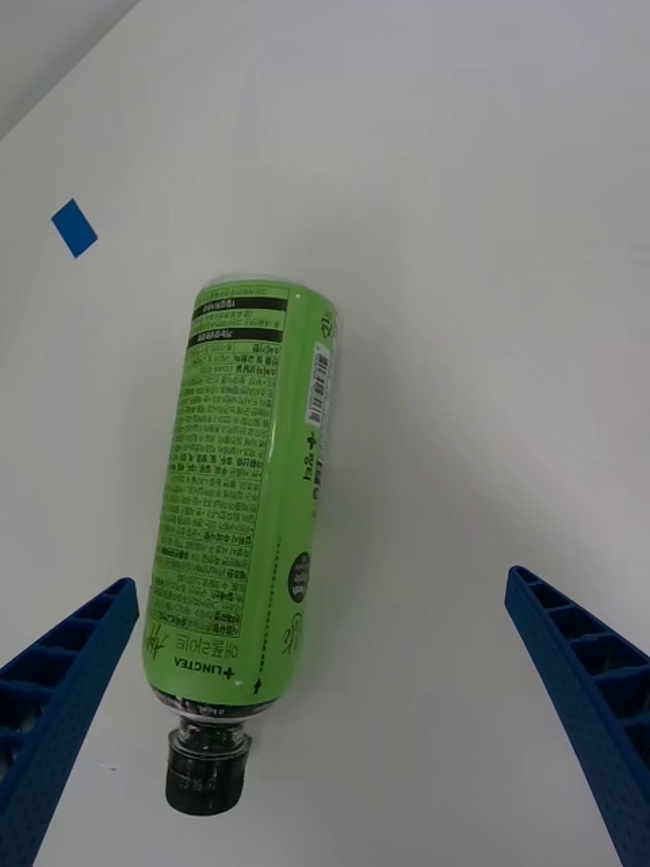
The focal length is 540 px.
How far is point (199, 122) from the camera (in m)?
0.310
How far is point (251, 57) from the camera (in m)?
0.308
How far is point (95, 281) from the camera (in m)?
0.310
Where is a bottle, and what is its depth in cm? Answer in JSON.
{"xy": [251, 501], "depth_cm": 19.4}
